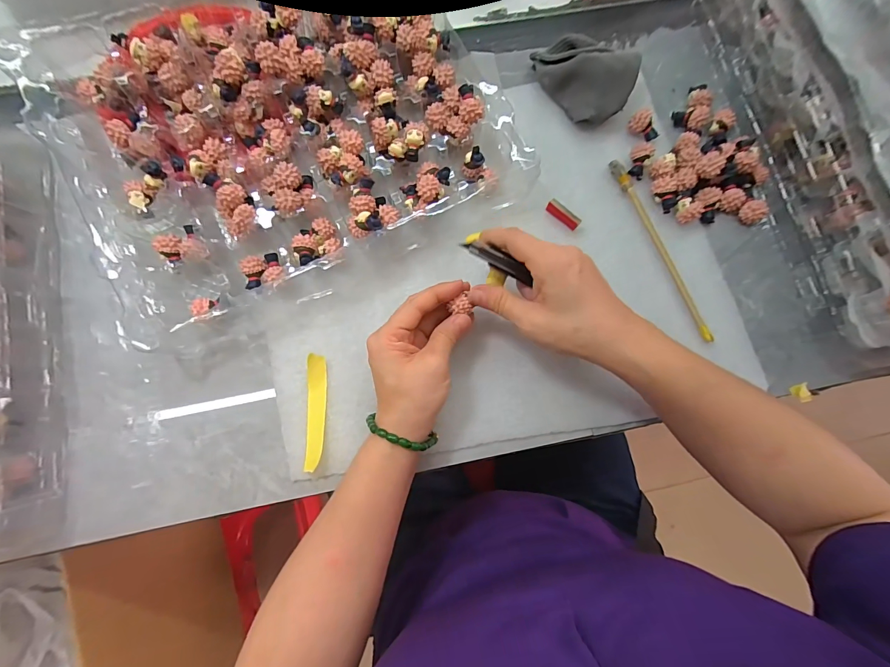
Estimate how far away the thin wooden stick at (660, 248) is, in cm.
34.5
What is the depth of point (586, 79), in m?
0.339
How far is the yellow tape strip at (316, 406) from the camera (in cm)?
31.2
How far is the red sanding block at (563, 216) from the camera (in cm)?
35.0
